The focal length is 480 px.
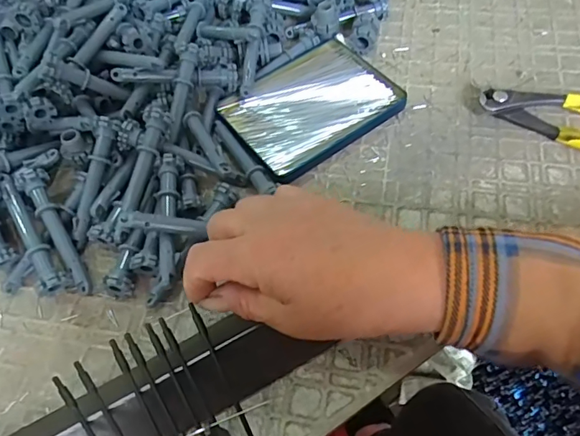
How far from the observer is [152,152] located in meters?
0.335

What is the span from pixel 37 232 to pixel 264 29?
0.242 metres

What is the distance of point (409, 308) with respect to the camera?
0.717 feet

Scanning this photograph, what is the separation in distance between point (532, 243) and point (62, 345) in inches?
10.91

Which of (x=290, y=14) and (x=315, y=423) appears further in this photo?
(x=290, y=14)

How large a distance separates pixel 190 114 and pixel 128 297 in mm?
145

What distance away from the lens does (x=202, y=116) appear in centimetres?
38.2

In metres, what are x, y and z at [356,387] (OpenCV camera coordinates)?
(0.038, 0.097, 0.274)

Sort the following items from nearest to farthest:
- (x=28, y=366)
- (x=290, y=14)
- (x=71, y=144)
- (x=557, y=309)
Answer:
1. (x=557, y=309)
2. (x=28, y=366)
3. (x=71, y=144)
4. (x=290, y=14)

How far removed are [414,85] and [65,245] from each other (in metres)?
0.296

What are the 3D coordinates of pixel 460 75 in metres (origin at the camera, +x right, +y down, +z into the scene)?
(0.142, -0.119, 0.397)

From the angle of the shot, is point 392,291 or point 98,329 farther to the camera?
point 98,329

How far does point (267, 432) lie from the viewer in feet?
0.872

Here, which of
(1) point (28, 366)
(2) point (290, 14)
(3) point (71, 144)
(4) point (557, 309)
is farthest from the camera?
(2) point (290, 14)

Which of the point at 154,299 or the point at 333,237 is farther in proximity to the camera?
the point at 154,299

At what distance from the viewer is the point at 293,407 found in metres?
0.272

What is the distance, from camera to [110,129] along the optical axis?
33.7 cm

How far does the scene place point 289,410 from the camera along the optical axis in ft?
0.889

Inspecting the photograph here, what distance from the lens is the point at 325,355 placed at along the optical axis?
285 mm

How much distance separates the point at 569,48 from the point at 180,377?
40.3 centimetres

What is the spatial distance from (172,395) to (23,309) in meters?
0.134

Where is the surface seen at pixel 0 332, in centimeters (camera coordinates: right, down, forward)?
(-18.7, 7.4, 30.8)

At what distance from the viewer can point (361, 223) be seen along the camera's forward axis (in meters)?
0.242
